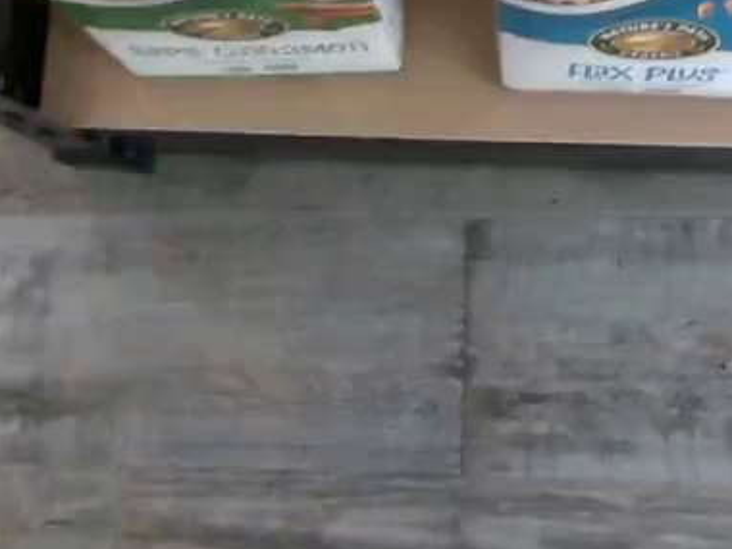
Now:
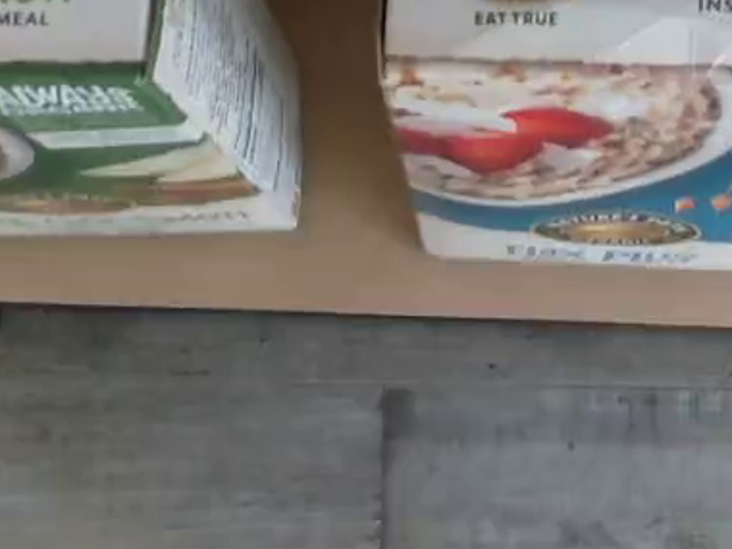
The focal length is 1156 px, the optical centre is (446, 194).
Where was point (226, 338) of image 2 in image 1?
[336, 179]
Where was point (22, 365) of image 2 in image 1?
[172, 201]
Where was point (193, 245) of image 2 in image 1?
[318, 85]
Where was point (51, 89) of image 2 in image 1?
out of view
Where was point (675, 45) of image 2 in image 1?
out of view
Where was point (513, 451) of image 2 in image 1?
[572, 269]
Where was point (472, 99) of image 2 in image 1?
out of view
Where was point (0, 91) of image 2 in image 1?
out of view
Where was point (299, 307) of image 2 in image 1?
[402, 133]
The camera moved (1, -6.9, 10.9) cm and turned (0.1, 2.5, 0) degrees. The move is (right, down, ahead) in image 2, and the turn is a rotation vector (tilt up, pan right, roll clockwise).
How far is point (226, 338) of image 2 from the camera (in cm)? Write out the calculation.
Match in image 1: (336, 179)
Lens distortion: small
Corrected for the turn = (336, 179) rotated by (-0.1, -2.5, 0) degrees = (285, 181)
Shift in y = 181 - 338 = -157 px
Pixels from centre = 181 - 194 = -13 px
Depth = (focal length × move down - pixels from centre × move ahead) / shift = (1156 × (-6.9) - (-13) × 10.9) / (-157) = (-7976.4 - (-141.7)) / (-157) = -7834.7 / (-157) = 49.9 cm
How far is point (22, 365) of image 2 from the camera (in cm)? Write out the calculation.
Match in image 1: (172, 201)
Lens distortion: small
Corrected for the turn = (172, 201) rotated by (-0.1, -2.5, 0) degrees = (118, 203)
Shift in y = 203 - 365 = -162 px
Pixels from centre = 203 - 194 = 9 px
Depth = (focal length × move down - pixels from centre × move ahead) / shift = (1156 × (-6.9) - 9 × 10.9) / (-162) = (-7976.4 - 98.1) / (-162) = -8074.5 / (-162) = 49.8 cm
